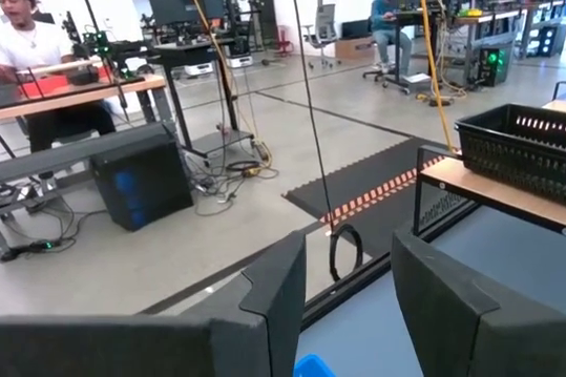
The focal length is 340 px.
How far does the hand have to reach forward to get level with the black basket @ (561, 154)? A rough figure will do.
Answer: 19 centimeters
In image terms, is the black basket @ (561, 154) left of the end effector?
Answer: No
